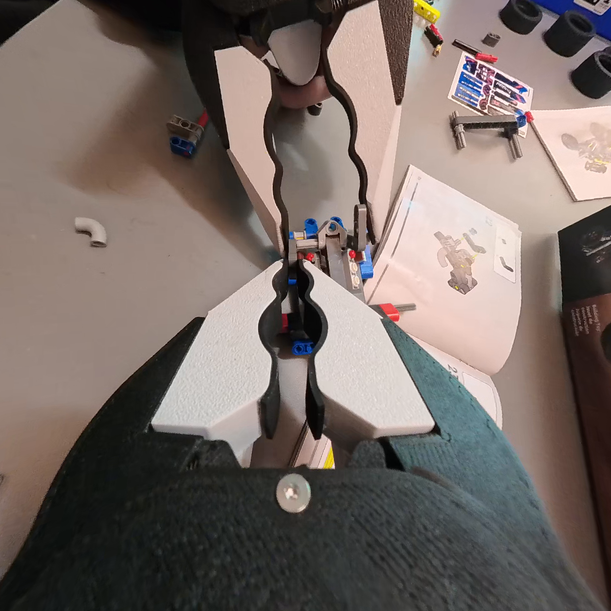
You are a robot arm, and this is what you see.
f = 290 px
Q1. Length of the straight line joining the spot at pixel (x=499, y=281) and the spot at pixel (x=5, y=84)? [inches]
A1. About 14 in apart.

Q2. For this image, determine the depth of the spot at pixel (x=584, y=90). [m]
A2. The spot at pixel (x=584, y=90) sits about 0.32 m away.

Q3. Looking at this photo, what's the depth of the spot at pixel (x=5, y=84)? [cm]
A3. Roughly 17 cm.

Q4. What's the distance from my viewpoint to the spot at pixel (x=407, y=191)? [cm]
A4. Looks like 22 cm.

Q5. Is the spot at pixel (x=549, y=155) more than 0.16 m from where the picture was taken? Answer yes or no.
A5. yes

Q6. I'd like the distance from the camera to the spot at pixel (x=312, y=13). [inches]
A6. 5 in.

